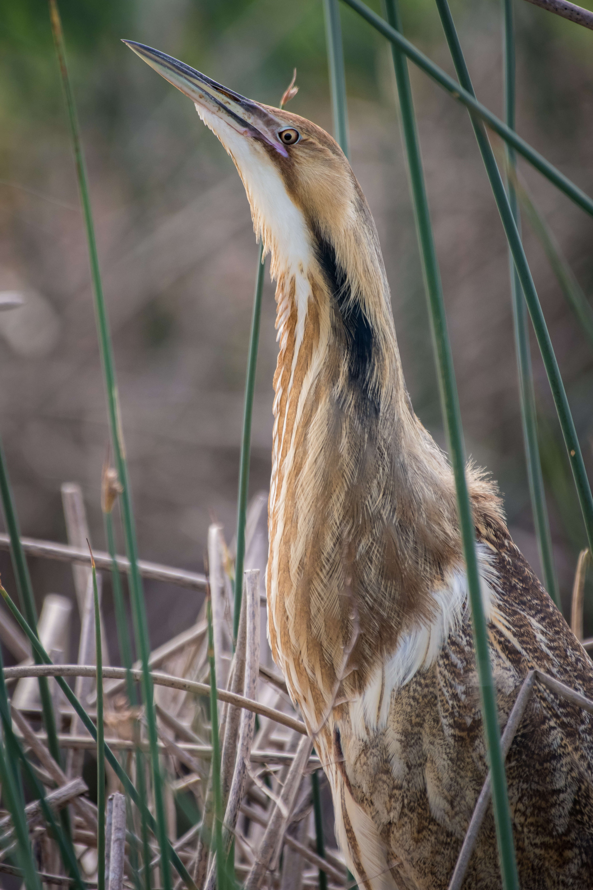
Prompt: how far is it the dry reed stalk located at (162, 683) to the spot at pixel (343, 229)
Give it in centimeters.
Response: 24.3 cm

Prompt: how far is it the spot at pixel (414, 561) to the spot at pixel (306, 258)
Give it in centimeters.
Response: 16.6 cm

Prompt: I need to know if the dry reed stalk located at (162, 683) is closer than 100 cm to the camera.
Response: Yes

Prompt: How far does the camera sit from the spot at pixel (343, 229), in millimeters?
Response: 600 mm

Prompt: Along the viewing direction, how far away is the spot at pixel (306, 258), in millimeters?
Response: 607 mm

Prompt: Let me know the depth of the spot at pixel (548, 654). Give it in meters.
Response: 0.622 m

